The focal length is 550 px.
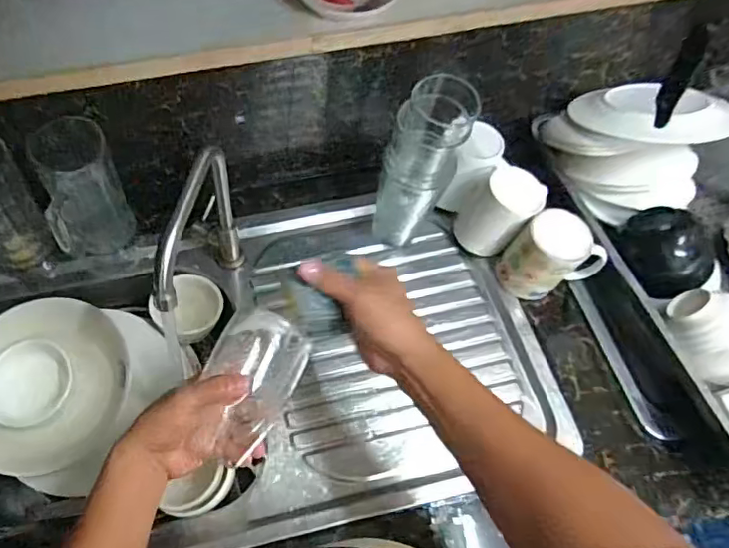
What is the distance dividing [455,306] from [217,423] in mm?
386

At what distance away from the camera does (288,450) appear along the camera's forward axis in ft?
2.116

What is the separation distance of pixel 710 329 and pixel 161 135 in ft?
2.247

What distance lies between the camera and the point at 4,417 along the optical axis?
0.601m

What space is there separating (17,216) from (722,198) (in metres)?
0.975

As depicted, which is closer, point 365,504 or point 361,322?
point 361,322

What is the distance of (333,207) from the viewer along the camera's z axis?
844 mm

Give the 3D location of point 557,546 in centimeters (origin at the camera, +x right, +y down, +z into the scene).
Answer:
(14.7, 21.2, 43.9)

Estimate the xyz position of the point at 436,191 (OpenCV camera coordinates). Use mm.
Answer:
(83, -98, 723)

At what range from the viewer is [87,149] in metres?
0.604

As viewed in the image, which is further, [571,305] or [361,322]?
[571,305]

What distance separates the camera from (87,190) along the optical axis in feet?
2.038

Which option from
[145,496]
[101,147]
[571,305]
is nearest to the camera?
[145,496]

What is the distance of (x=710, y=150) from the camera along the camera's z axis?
94.4 cm

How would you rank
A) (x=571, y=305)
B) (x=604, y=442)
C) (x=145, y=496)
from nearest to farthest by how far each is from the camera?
(x=145, y=496), (x=604, y=442), (x=571, y=305)

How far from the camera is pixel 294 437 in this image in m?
0.652

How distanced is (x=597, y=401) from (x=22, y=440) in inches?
28.28

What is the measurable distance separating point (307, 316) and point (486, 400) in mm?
176

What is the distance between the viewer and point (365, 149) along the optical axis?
0.802 meters

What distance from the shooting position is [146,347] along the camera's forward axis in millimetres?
709

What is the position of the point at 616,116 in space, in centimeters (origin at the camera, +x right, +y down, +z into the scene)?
(31.4, -19.6, 79.9)

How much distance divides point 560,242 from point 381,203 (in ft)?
0.734

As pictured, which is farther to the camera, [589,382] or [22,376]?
[589,382]
